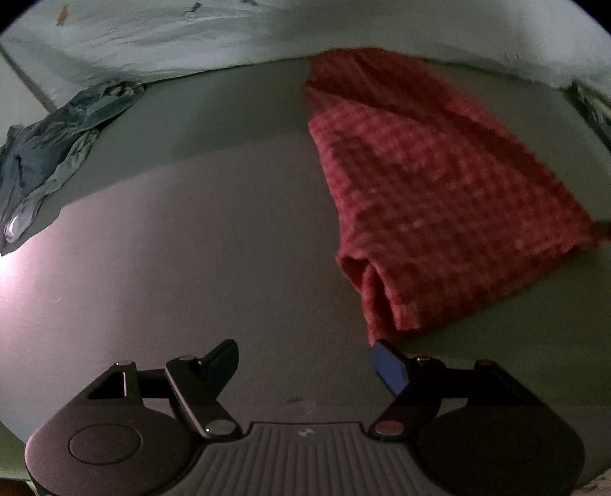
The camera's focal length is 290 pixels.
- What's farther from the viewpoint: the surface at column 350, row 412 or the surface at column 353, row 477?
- the surface at column 350, row 412
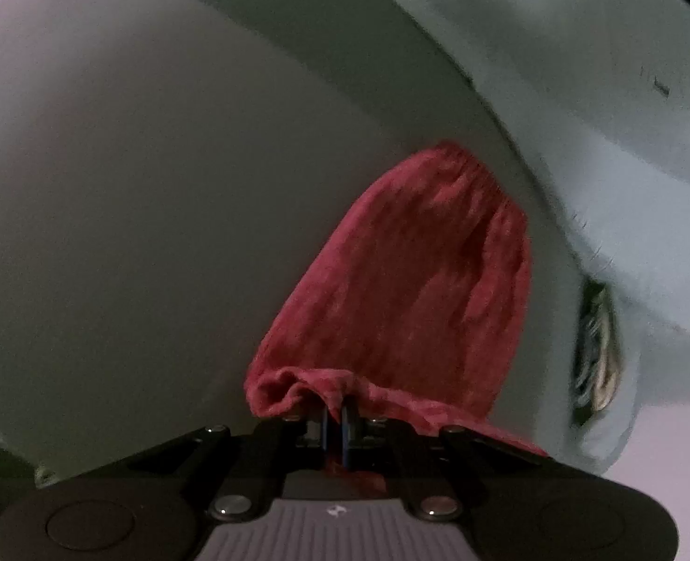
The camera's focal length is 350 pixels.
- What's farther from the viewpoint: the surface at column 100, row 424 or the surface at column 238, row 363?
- the surface at column 238, row 363
